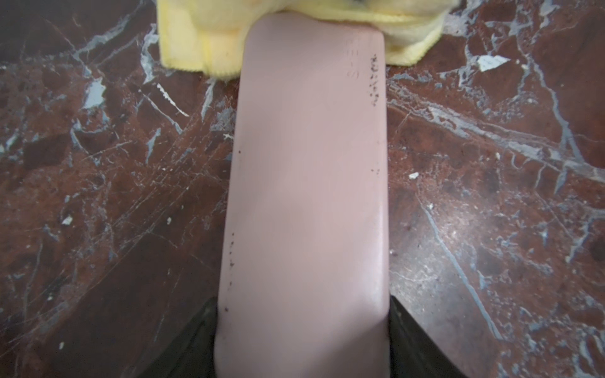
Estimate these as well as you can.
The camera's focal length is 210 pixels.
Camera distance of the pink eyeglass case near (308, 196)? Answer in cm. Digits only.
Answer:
8.7
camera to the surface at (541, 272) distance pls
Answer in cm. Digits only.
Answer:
10.3
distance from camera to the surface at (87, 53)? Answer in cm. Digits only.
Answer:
14.8
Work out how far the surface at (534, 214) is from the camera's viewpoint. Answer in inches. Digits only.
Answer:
4.2
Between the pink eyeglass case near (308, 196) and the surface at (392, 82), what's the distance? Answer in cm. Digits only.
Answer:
8.9
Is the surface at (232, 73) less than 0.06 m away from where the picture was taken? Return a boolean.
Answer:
false
